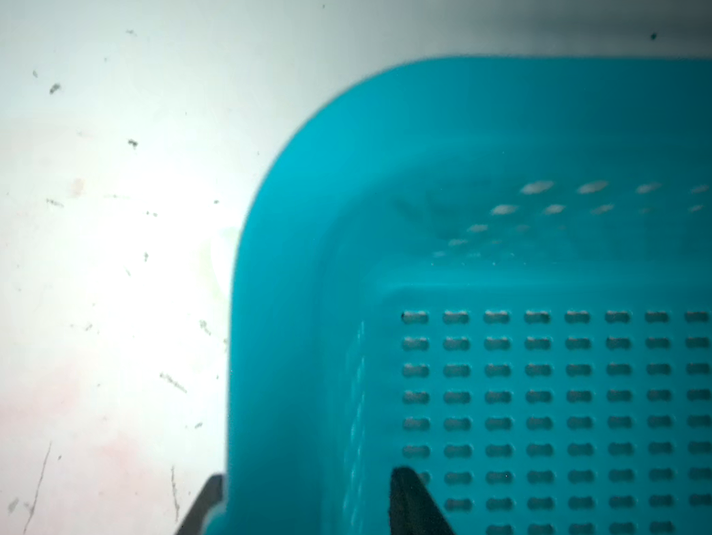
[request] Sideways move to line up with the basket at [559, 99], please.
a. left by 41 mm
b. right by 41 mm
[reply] b
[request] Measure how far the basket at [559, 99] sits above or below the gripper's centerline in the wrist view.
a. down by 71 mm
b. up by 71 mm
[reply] b
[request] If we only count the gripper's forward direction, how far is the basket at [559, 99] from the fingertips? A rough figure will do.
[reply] 11 mm
